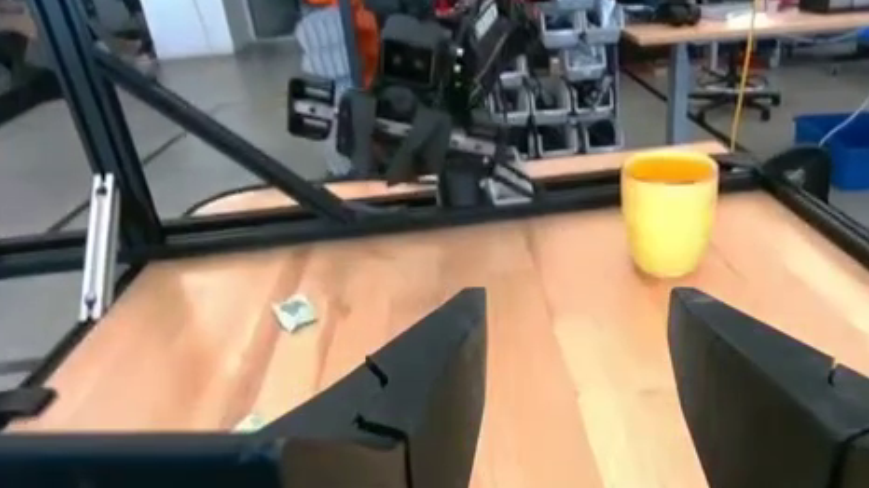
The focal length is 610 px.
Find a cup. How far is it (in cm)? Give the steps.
Position in the image: (670, 176)
Endpoints: (669, 149), (669, 276)
Apparent span = 276 - 149 = 127 px
Real span ≈ 11.9 cm
Distance = focal length * real span / apparent span = 610 * 11.9 / 127 = 57.2 cm
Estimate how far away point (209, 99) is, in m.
4.17
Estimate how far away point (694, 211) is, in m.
0.53
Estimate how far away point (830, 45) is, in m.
4.40
